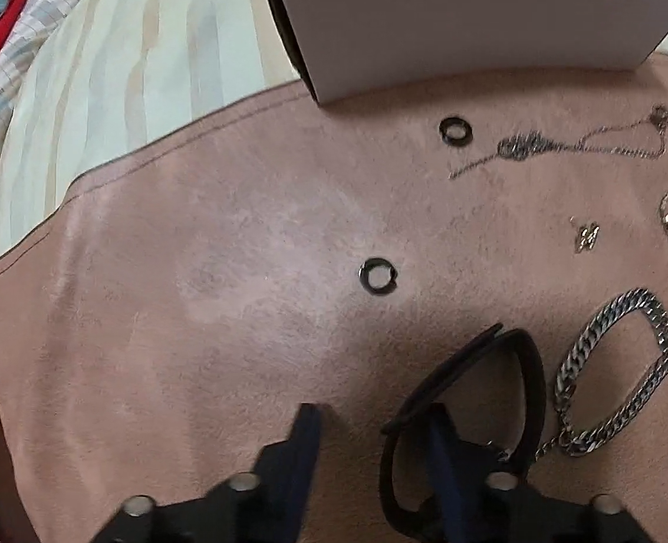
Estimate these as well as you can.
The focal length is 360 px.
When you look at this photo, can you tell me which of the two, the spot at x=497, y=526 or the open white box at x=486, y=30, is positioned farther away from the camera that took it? the open white box at x=486, y=30
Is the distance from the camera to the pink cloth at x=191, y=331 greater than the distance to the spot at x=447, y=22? yes
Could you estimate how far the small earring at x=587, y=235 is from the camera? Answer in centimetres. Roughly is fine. 12 cm
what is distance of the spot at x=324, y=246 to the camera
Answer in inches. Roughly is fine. 5 in
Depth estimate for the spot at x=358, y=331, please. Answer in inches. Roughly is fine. 5 in
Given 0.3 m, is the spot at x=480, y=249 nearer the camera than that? yes
